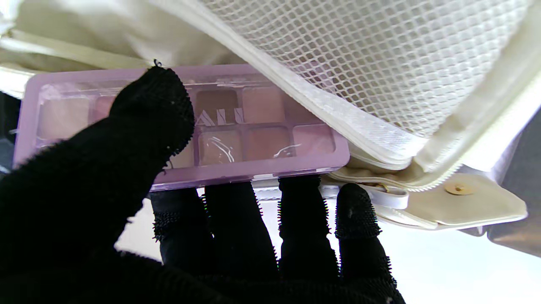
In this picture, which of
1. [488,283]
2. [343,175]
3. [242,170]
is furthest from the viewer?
[488,283]

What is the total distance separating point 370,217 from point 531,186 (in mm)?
405

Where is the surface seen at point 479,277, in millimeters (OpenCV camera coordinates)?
(334, 182, 353)

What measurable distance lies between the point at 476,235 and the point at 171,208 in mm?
462

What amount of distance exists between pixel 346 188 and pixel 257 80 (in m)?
0.072

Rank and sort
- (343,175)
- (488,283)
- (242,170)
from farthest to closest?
(488,283) > (343,175) > (242,170)

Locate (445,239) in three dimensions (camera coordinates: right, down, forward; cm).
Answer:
(29.8, 13.1, 37.6)

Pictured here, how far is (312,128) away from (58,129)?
113mm

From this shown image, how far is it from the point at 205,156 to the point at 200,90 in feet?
0.104

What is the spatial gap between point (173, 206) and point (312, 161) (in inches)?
2.74

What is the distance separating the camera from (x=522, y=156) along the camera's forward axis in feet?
1.126

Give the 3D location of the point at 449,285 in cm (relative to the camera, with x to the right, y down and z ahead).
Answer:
(29.9, 20.3, 36.8)

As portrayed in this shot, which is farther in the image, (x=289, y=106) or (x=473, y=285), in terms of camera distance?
(x=473, y=285)

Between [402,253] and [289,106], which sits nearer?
[289,106]

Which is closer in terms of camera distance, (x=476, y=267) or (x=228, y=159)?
(x=228, y=159)

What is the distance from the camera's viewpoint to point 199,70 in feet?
0.350

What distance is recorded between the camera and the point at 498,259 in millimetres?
344

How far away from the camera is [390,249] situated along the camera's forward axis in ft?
1.346

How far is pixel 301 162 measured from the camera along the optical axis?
0.103m

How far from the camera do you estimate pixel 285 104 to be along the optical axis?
0.362 feet

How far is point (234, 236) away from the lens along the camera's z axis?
4.13 inches

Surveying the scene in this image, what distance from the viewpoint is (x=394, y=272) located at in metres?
0.404

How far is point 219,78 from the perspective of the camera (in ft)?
0.355
